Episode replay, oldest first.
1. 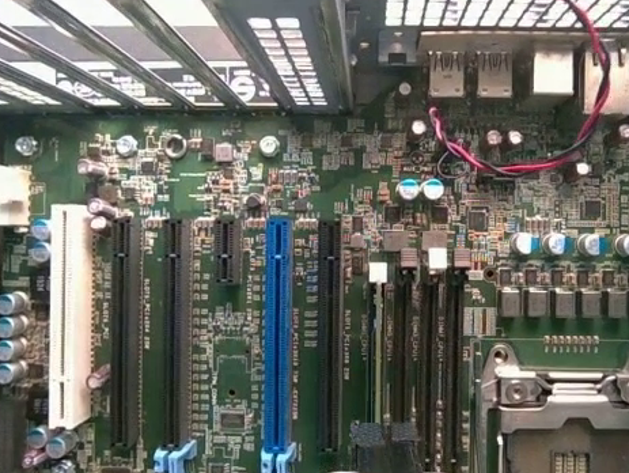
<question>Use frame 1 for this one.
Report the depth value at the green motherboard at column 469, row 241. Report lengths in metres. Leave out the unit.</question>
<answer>0.209</answer>
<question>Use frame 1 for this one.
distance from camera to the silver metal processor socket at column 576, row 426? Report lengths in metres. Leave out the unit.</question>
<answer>0.202</answer>
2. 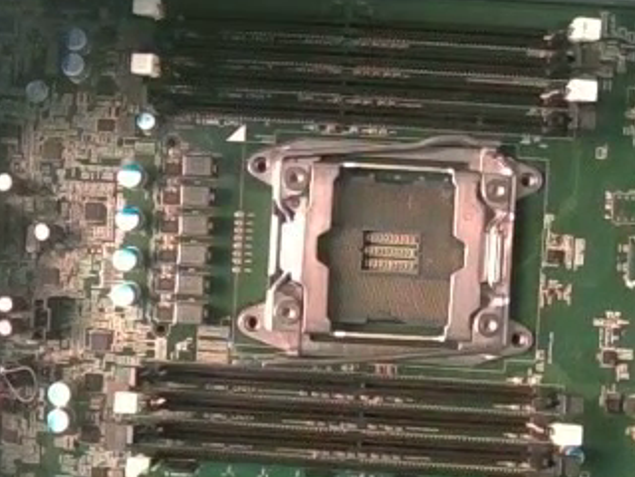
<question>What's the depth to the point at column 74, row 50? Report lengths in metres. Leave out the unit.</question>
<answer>0.277</answer>
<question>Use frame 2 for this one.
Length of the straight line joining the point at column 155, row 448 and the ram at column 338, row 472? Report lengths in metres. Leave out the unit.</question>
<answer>0.065</answer>
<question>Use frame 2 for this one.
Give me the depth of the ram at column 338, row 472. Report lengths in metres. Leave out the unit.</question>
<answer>0.273</answer>
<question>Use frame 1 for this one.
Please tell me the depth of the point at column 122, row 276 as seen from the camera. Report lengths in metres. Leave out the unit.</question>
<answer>0.216</answer>
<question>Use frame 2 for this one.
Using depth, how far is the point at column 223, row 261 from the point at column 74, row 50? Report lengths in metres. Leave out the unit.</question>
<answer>0.091</answer>
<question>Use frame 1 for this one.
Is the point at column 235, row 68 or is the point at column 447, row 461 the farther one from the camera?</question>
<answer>point at column 447, row 461</answer>
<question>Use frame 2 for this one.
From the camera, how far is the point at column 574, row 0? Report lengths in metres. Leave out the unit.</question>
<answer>0.277</answer>
